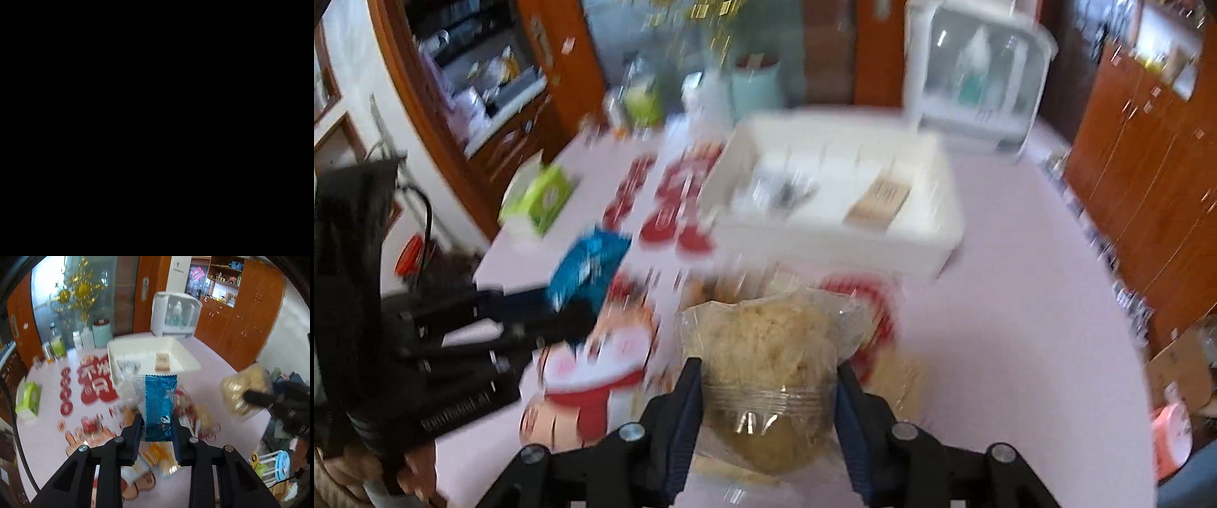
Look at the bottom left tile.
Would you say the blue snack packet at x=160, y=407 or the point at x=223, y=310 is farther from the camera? That's the point at x=223, y=310.
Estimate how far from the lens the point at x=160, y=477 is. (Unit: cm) 23.8 centimeters from the camera.
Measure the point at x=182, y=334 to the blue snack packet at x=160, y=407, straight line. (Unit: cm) Best guess: 65.7 centimeters.
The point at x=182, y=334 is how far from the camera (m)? I'd say 0.649 meters.
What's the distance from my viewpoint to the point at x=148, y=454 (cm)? Roughly 24.8 centimeters from the viewpoint.
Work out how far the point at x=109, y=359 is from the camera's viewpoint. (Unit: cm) That's 37.0 centimeters.
